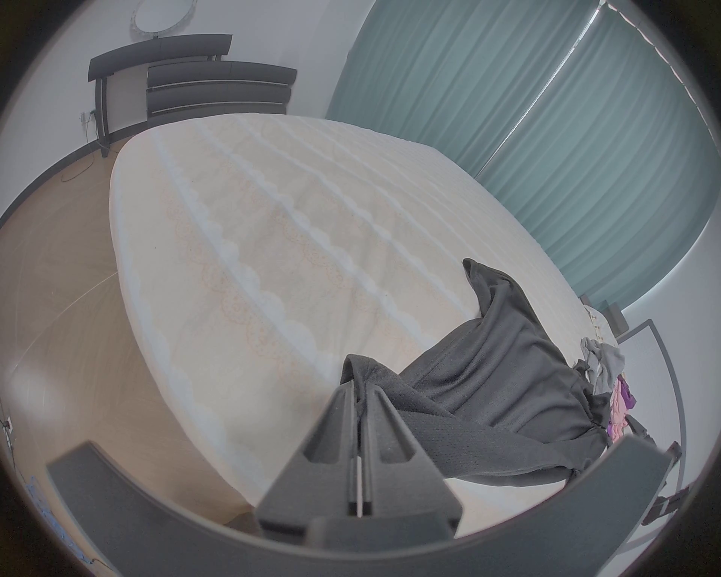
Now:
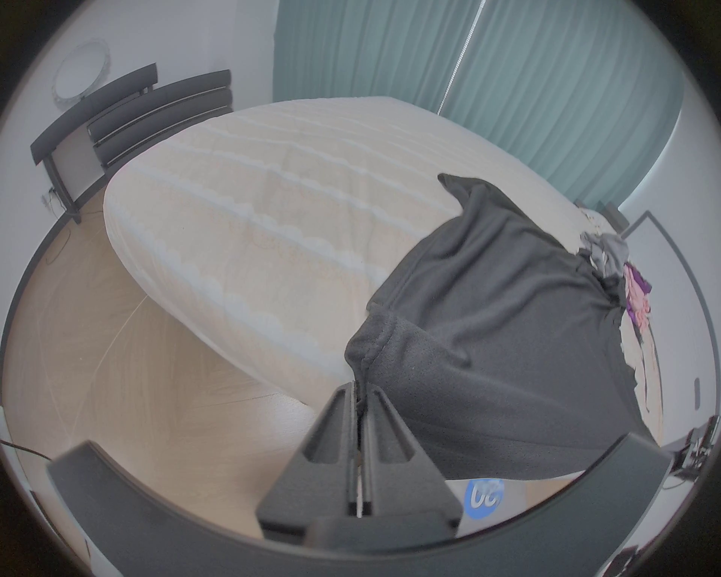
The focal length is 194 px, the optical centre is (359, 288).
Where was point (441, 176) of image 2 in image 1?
[467, 261]
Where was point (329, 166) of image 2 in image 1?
[349, 219]
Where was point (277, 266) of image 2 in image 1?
[239, 353]
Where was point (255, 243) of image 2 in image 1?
[223, 308]
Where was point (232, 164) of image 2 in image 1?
[243, 179]
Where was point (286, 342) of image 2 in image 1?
[227, 449]
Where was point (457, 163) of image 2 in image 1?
[485, 245]
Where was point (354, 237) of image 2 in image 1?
[346, 335]
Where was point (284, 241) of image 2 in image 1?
[258, 317]
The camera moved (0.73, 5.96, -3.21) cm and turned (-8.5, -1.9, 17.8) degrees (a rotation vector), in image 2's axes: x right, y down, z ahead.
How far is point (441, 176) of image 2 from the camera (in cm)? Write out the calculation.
Match in image 1: (467, 261)
Lens distortion: too large to triangulate
Depth by eye ≈ 27.7 cm
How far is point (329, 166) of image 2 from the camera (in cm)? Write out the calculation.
Match in image 1: (349, 219)
Lens distortion: too large to triangulate
Depth by eye ≈ 23.0 cm
